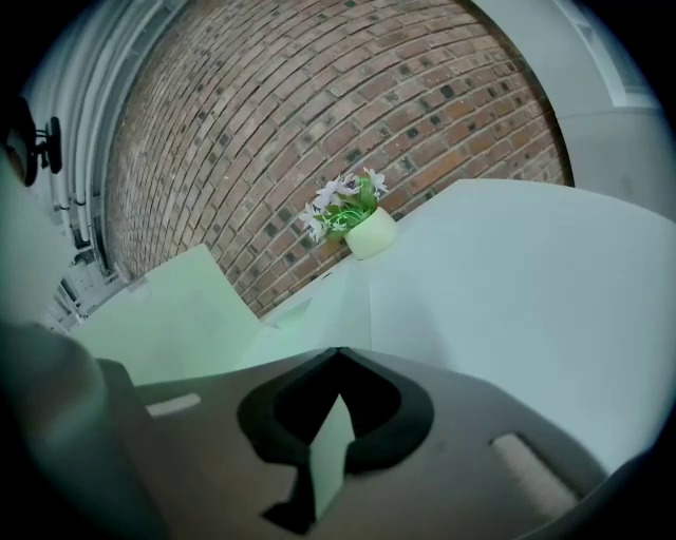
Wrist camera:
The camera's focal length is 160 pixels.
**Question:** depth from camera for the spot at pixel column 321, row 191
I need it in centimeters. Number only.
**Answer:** 33.1

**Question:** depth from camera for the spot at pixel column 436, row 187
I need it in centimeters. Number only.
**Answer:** 39.5

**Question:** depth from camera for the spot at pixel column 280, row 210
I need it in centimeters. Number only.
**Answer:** 48.3

